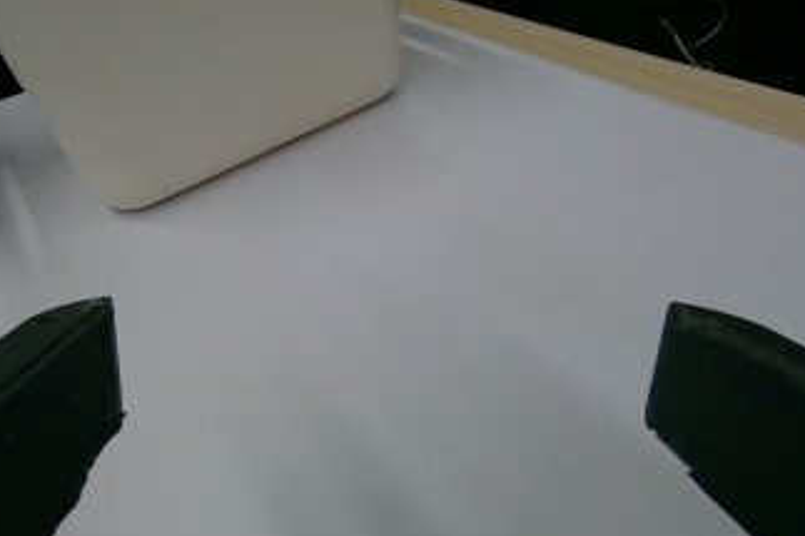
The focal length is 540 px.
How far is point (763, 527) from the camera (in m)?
0.064
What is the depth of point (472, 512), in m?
0.188
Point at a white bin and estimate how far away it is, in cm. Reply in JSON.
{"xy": [180, 68], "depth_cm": 30.2}
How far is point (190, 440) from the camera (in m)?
0.226
